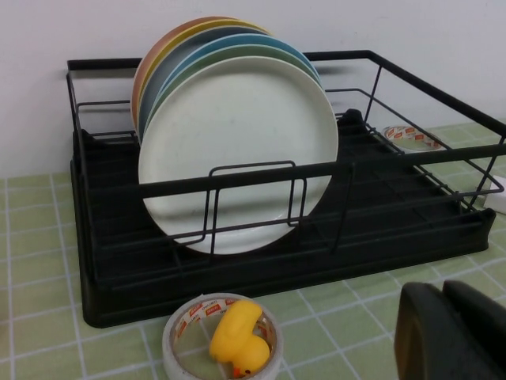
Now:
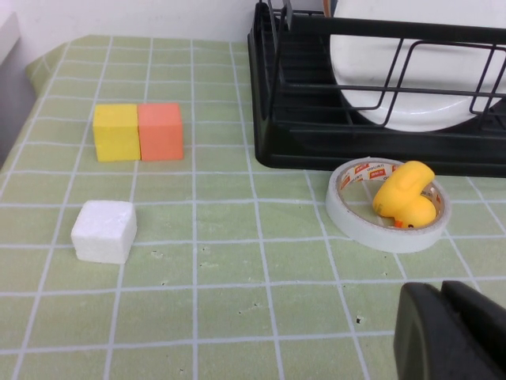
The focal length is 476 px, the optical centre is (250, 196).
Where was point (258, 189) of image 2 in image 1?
[89, 362]
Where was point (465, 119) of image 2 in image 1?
[286, 231]
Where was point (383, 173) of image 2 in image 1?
[218, 308]
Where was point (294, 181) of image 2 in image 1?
[129, 339]
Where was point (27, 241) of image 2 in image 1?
out of view
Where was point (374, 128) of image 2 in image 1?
[201, 265]
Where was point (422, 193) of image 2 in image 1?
[255, 328]
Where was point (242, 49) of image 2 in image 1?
[64, 180]
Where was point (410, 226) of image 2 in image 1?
[247, 371]
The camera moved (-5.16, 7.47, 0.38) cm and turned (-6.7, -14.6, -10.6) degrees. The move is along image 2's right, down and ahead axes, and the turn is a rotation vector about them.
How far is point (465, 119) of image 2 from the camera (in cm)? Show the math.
In image 1: (286, 231)
Lens distortion: small
Corrected for the turn = (286, 231) rotated by (6.7, 14.6, 10.6) degrees = (410, 194)
Parallax in y = 194 - 119 = 75 px
Pixels from centre = 194 - 196 = -2 px
Depth = (focal length * move down - pixels from centre * move ahead) / parallax = (476 * 7.47 - (-2) * 0.38) / 75 = (3555.72 - (-0.76)) / 75 = 3556.48 / 75 = 47.4 cm
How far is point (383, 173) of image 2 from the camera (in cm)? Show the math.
In image 1: (218, 308)
Lens distortion: small
Corrected for the turn = (218, 308) rotated by (6.7, 14.6, 10.6) degrees = (324, 255)
Parallax in y = 255 - 173 = 82 px
Pixels from centre = 255 - 196 = 59 px
Depth = (focal length * move down - pixels from centre * move ahead) / parallax = (476 * 7.47 - 59 * 0.38) / 82 = (3555.72 - 22.42) / 82 = 3533.3 / 82 = 43.1 cm
